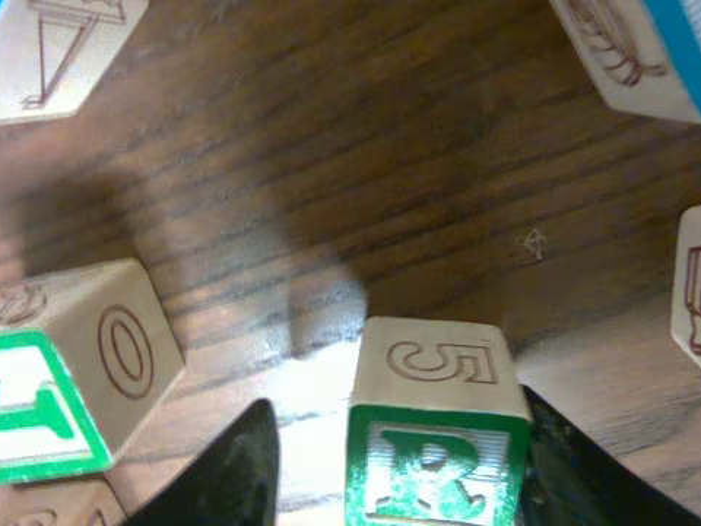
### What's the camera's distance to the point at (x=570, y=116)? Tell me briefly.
3.3 in, roughly.

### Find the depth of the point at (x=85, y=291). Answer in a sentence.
It's about 3.6 in away.

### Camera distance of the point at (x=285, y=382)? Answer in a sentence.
The camera is 4.5 in from the point at (x=285, y=382).

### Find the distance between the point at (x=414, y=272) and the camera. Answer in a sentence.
It's 3.9 in away.

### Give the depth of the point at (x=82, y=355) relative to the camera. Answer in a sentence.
I'd say 3.4 in.

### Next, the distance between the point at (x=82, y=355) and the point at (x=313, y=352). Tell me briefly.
Somewhere around 1.8 in.

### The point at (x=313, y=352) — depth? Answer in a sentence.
It's about 4.3 in away.

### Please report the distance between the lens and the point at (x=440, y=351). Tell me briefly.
Roughly 3.6 in from the viewpoint.

